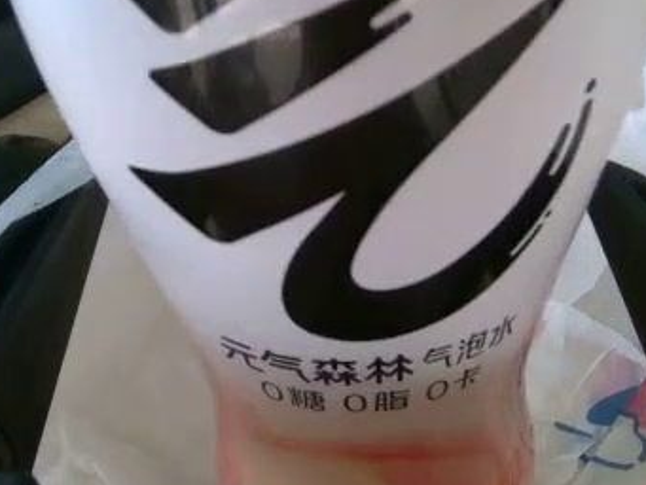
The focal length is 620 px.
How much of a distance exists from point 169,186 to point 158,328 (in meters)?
0.179

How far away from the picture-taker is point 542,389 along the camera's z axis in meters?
0.181

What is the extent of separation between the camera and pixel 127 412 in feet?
0.669

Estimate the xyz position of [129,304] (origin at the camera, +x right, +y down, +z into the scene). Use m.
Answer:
(-0.075, 0.024, 0.239)

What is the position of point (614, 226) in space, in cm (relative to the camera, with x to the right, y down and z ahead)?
(5.1, -0.3, 10.9)

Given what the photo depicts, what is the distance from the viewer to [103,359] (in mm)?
222

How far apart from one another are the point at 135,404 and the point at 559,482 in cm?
13.0

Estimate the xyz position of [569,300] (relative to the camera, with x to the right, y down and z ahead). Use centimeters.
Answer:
(7.8, 1.8, 20.0)

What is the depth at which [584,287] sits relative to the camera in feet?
0.663

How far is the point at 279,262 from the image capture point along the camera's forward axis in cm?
6.3

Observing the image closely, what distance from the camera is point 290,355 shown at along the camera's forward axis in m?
0.073

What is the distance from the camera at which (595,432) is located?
171 mm

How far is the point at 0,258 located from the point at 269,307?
1.93 inches

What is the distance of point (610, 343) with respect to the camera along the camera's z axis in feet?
0.620

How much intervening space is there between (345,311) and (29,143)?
263mm

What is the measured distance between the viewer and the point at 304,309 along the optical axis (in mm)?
68

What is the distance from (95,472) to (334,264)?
159 millimetres
